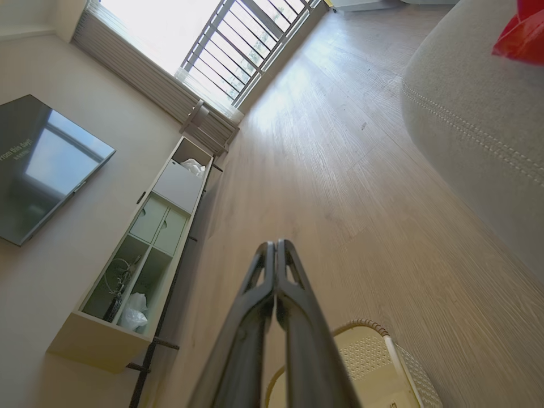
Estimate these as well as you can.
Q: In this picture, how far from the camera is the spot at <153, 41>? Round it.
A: Roughly 331 cm.
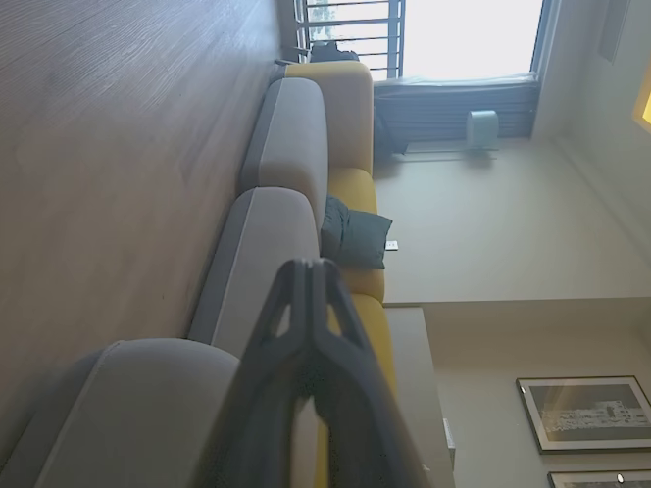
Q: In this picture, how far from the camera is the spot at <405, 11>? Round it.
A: Roughly 351 cm.
